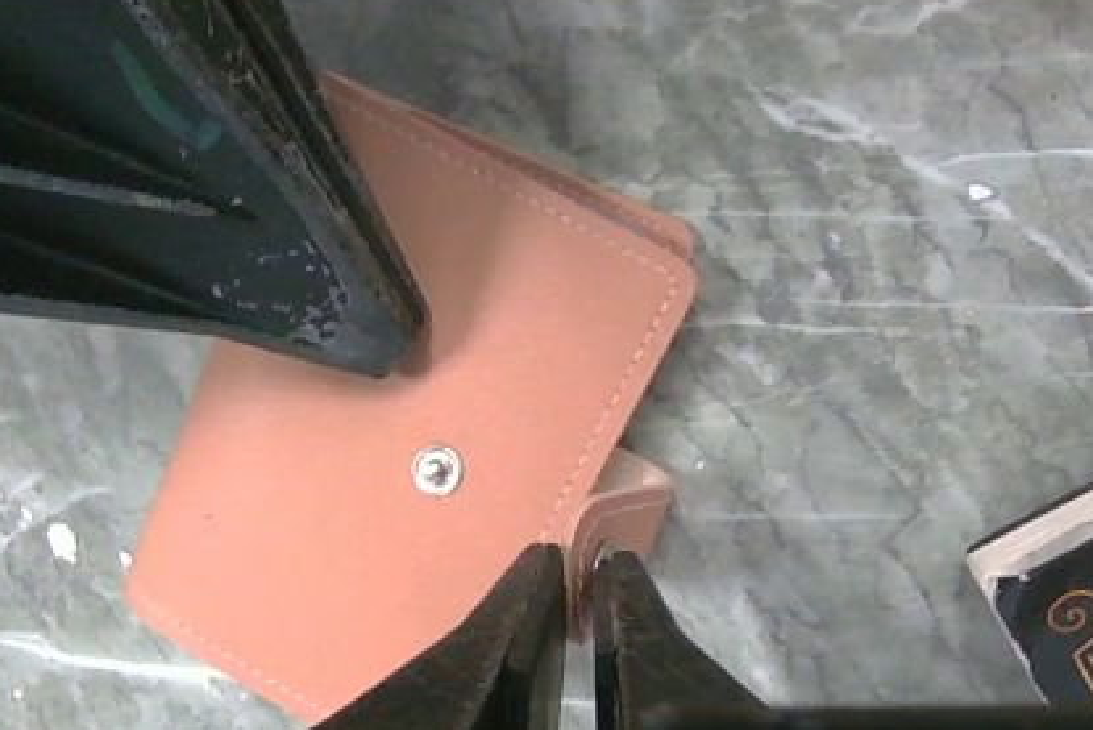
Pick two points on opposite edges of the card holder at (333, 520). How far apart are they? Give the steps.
True span ~ 8.8 cm
Edges: (211, 350), (655, 538)
Apparent span = sqrt((655 - 211)**2 + (538 - 350)**2) = 482 px
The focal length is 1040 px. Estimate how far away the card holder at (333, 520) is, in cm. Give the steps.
Depth = focal length * true span / apparent span = 1040 * 8.8 / 482 = 19.0 cm
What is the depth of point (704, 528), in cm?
18.9
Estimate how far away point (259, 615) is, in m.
0.188
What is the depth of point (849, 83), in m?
0.174
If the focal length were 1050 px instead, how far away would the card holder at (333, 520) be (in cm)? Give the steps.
Depth = focal length * true span / apparent span = 1050 * 8.8 / 482 = 19.2 cm
